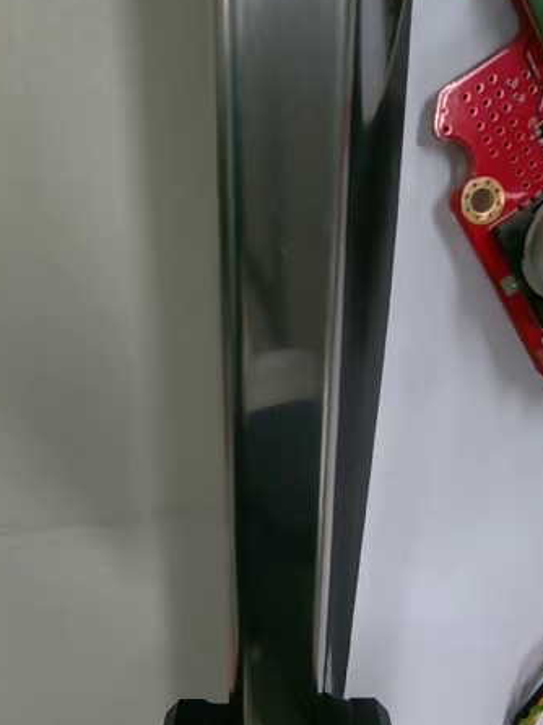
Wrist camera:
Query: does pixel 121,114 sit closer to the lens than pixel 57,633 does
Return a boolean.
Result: true
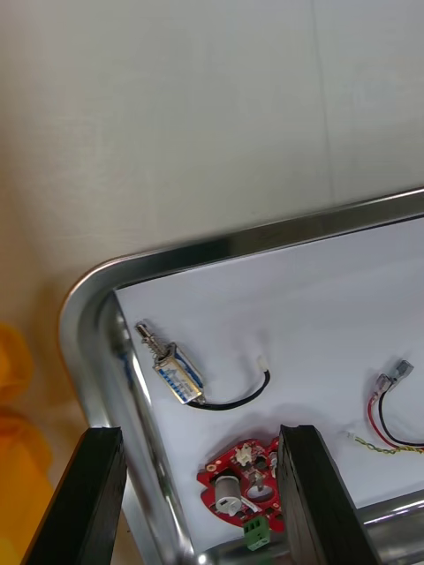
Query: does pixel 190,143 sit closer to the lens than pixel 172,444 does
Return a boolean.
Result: true
